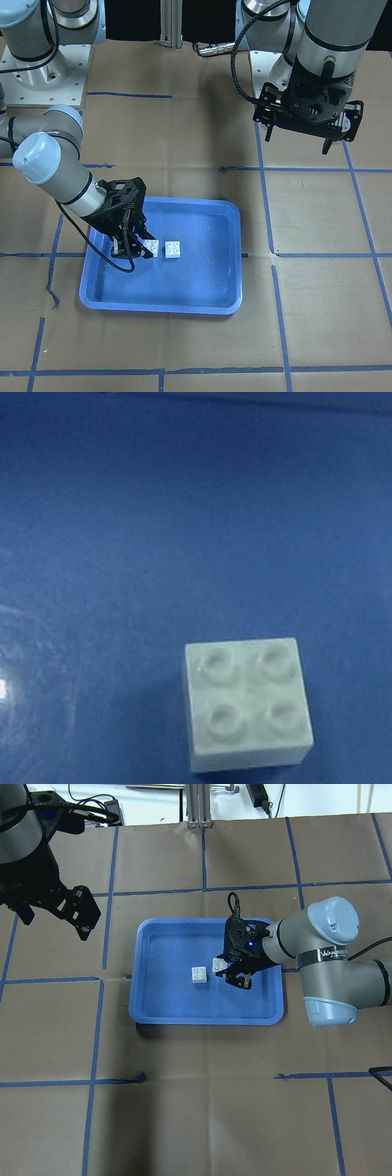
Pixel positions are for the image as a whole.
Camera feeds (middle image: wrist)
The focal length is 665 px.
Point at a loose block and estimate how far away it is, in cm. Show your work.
Position in the image: (249, 702)
Edge pixels: (245, 641), (253, 767)
Size in pixels = √((253 - 245)² + (767 - 641)²) = 126 px
Actual size ≈ 3.5 cm
Distance = focal length · actual size / size in pixels = 665 · 3.5 / 126 = 18.5 cm
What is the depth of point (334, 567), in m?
0.228
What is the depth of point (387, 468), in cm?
25.2
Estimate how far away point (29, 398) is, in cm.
24.2
